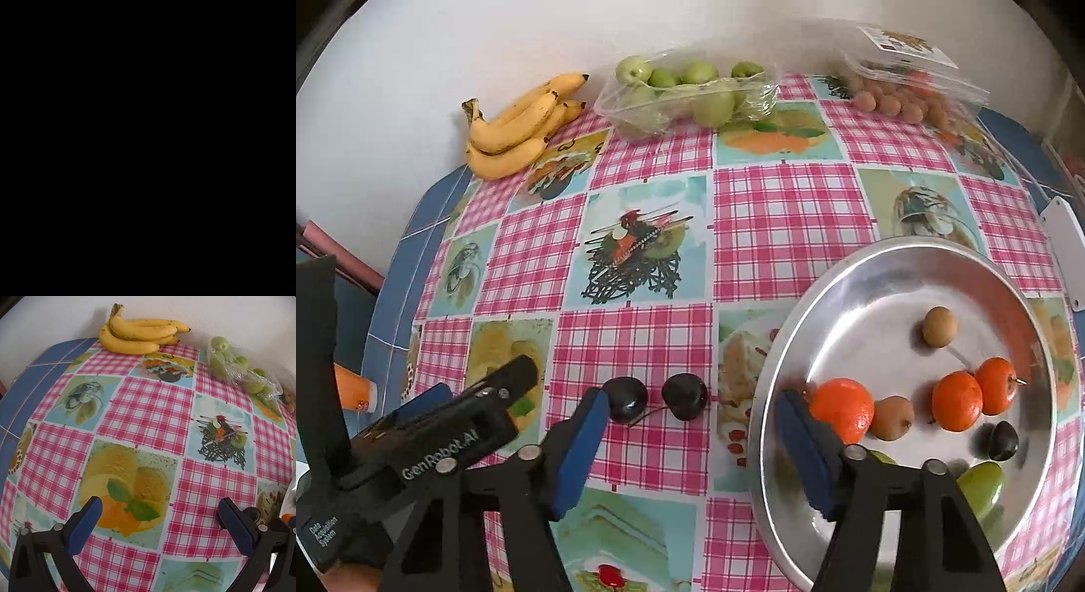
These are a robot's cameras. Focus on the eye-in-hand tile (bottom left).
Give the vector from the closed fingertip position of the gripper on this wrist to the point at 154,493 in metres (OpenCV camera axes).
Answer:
(-0.002, 0.013, 0.032)

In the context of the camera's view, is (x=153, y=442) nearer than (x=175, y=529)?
No

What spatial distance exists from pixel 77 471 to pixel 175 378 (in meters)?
0.23

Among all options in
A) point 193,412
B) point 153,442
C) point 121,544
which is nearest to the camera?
point 121,544

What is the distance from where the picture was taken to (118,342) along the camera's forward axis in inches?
10.26

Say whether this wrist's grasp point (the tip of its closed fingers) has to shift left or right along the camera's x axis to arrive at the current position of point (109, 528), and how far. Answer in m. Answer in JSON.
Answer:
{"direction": "left", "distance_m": 0.057}

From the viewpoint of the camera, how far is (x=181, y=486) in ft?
0.53

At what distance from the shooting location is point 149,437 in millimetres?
189

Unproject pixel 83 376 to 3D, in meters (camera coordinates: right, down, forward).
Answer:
(-0.135, -0.141, 0.246)

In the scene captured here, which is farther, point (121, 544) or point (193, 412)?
point (193, 412)

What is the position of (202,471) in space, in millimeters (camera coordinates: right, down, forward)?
(71, 35, 170)

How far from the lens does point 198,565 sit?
4.59 inches

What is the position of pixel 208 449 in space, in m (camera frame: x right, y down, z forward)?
(0.084, 0.007, 0.183)

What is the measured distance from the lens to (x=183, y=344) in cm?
31.4

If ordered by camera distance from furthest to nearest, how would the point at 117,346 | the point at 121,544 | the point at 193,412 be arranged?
the point at 117,346 → the point at 193,412 → the point at 121,544

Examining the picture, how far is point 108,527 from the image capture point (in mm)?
140

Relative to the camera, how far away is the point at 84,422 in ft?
0.65

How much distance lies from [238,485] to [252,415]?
0.15 m

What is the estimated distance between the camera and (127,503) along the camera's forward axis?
15.3 centimetres

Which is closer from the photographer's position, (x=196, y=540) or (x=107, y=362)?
(x=196, y=540)

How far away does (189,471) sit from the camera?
170mm

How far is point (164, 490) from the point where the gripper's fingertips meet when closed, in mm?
36

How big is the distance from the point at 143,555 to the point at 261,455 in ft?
0.78

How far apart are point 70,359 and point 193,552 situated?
0.48m

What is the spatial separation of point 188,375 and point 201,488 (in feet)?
0.69

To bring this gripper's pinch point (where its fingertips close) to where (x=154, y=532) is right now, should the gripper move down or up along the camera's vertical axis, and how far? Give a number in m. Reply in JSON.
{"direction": "down", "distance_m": 0.055}

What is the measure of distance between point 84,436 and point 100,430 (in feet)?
0.09
